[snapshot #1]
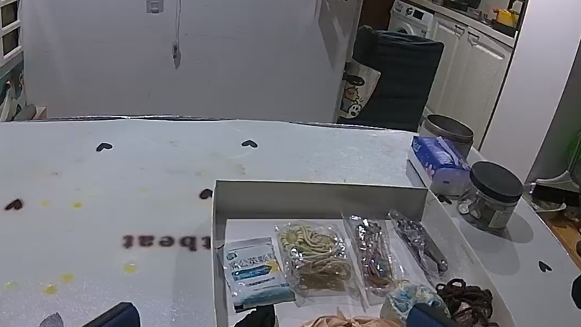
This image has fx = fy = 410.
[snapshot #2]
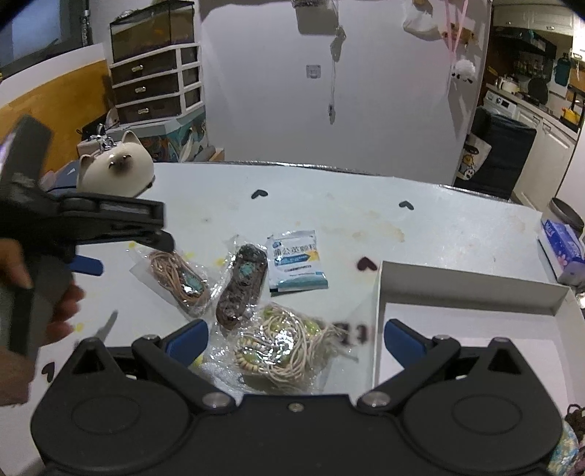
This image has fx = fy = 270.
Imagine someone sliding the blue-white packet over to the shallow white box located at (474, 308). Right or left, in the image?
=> right
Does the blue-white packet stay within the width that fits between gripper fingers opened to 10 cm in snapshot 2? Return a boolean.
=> True
